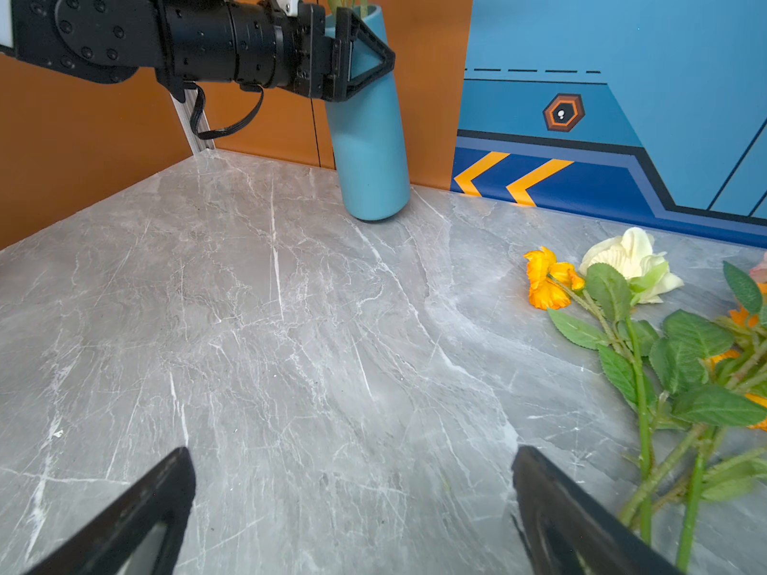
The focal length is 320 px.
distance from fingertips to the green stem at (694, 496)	24.6 cm.
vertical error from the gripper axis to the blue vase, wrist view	Up 7.1 cm.
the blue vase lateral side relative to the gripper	Right.
